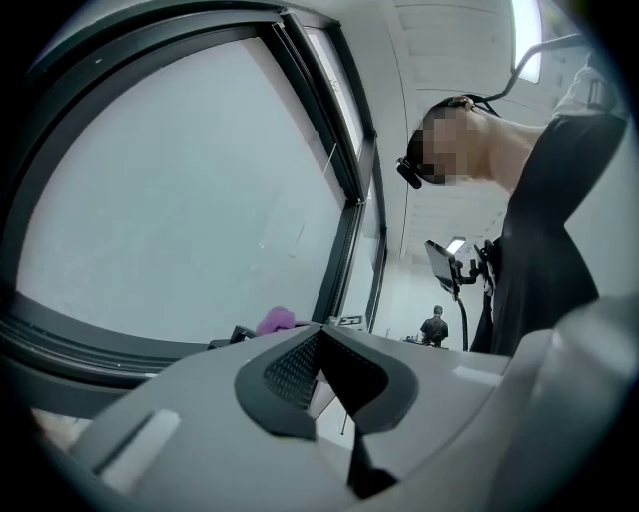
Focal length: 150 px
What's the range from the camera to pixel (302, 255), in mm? 547 millimetres, roughly.
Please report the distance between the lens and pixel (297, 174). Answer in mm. The depth is 450 millimetres.
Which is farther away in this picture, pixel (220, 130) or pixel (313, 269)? My answer is pixel (313, 269).
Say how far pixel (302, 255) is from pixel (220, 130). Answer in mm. Around 435 millimetres, point to point.
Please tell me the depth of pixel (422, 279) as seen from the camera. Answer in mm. I'd estimate 3302 millimetres.
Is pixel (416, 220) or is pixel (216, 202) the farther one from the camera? pixel (416, 220)
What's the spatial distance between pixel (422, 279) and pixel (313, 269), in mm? About 3749 millimetres, straight-line.
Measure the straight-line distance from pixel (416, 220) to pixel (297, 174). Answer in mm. They're about 2691 millimetres apart.
